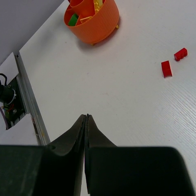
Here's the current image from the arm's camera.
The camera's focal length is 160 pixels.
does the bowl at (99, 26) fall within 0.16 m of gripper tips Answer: no
